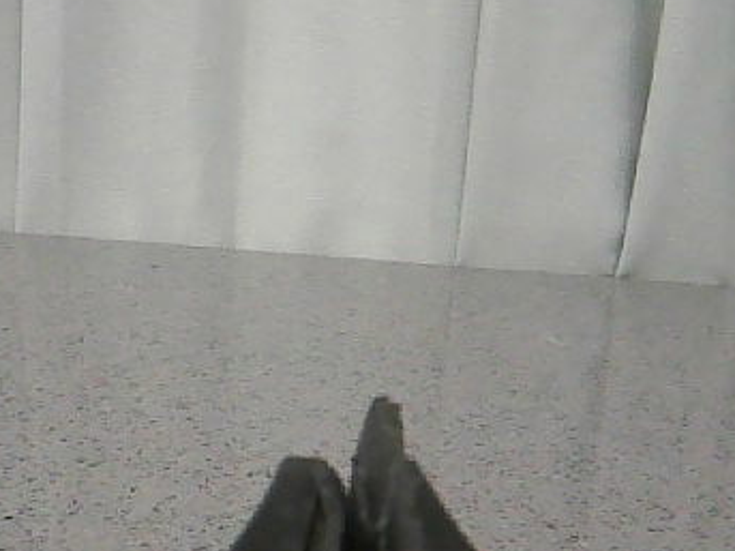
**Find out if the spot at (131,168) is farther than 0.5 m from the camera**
yes

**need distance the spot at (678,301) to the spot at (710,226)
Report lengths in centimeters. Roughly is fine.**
8 cm

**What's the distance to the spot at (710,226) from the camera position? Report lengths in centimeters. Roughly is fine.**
75 cm

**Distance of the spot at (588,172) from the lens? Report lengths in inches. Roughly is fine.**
29 in

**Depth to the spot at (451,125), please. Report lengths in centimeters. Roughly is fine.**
73 cm

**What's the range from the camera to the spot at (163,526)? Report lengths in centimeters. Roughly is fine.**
36 cm

